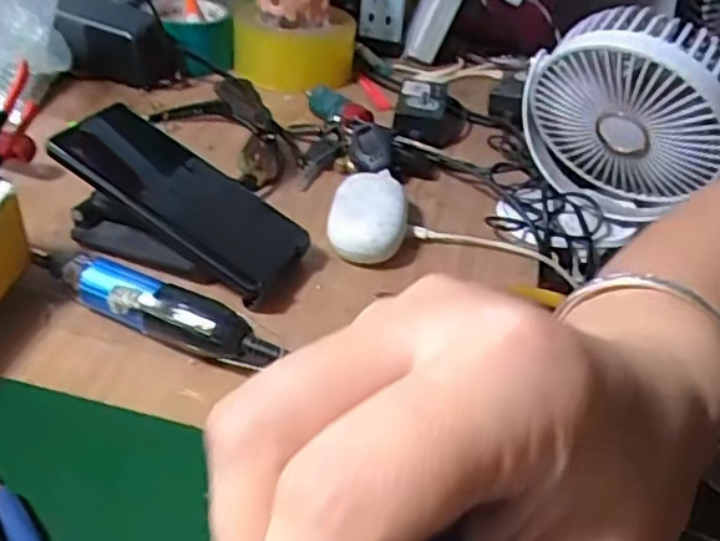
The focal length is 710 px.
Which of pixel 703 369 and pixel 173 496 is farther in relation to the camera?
pixel 173 496

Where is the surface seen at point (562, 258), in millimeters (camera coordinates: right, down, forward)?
(155, -9, 544)

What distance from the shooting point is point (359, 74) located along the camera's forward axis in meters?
0.777

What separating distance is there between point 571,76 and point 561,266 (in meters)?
0.136

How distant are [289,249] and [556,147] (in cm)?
24.7

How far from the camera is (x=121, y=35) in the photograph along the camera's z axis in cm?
67.0

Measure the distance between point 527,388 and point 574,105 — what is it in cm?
46.3

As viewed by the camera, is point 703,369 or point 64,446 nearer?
point 703,369

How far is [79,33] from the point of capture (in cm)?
67.9

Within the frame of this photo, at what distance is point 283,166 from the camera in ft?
1.997

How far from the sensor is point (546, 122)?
0.561 m

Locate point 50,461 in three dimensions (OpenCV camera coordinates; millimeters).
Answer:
(-148, 92, 339)

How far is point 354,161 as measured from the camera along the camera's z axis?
59.2 cm

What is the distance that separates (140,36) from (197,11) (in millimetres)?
139

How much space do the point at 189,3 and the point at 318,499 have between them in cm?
78.1

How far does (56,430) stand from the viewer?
1.160 feet

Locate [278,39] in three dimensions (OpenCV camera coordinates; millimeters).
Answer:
(-86, -243, 744)

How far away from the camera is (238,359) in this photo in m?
0.397

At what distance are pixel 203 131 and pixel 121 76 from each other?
0.422 ft

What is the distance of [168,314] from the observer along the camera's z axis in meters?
0.397

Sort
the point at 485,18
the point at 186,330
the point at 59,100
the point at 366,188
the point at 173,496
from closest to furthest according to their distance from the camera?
the point at 173,496, the point at 186,330, the point at 366,188, the point at 59,100, the point at 485,18

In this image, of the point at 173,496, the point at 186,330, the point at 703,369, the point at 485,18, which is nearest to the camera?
the point at 703,369

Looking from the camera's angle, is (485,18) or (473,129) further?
(485,18)
